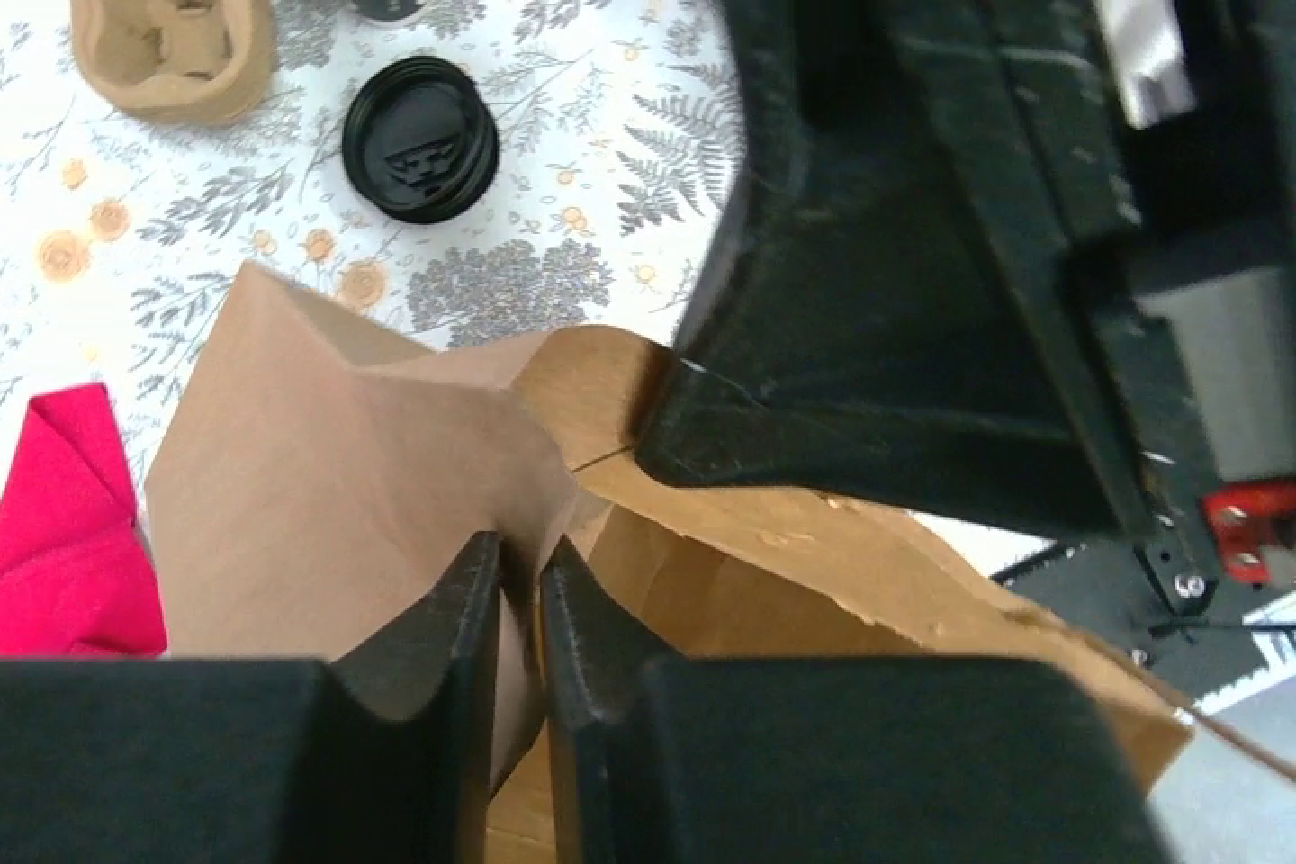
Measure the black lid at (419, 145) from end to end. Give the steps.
True size ≈ 9.6 cm
Endpoints: (378, 74), (459, 213)
Apparent size = sqrt((459 - 378)^2 + (213 - 74)^2) = 161 px
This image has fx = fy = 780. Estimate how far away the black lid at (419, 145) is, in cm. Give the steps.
Distance = focal length * true size / apparent size = 780 * 9.6 / 161 = 46.5 cm
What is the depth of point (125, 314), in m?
0.51
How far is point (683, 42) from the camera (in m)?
0.49
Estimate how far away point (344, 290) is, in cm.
50.3
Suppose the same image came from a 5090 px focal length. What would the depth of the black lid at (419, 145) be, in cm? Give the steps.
Distance = focal length * true size / apparent size = 5090 * 9.6 / 161 = 303.5 cm
